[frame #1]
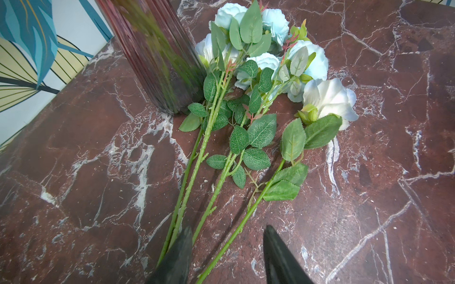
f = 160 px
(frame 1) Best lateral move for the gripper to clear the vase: right.
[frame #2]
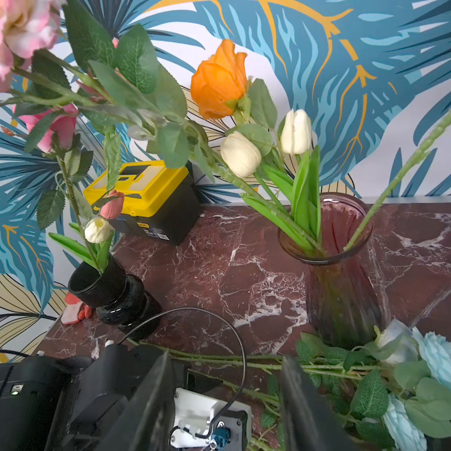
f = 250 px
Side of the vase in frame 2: right.
